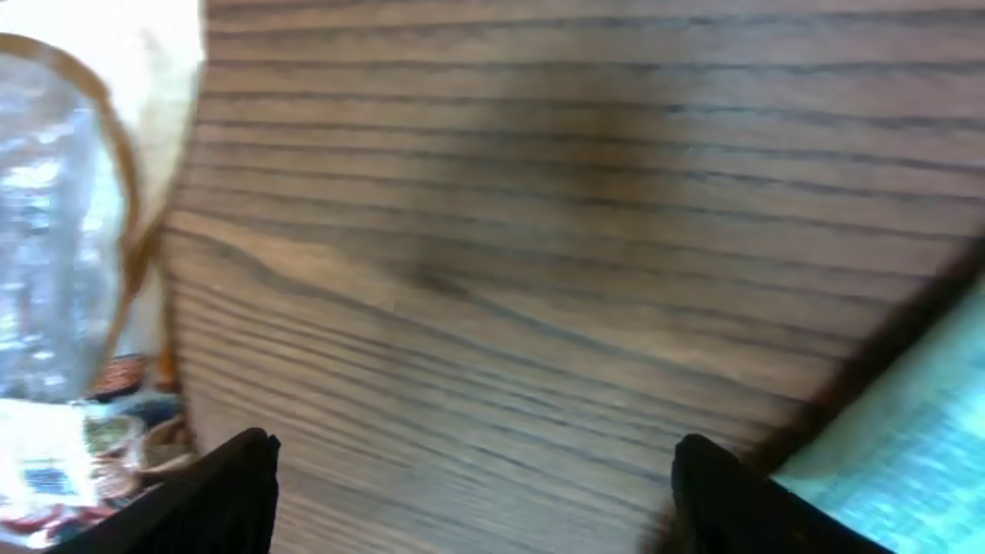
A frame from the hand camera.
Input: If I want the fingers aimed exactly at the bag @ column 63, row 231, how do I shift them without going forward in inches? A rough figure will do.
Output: Left by 4 inches, up by 1 inch
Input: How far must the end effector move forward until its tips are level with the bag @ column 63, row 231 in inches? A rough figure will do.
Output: Approx. 2 inches
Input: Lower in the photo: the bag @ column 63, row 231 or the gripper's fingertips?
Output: The gripper's fingertips
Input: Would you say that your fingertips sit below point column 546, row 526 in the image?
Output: No
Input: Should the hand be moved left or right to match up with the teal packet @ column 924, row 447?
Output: Right
